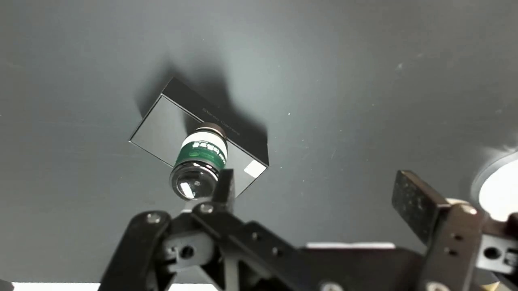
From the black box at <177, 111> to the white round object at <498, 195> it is 64cm.
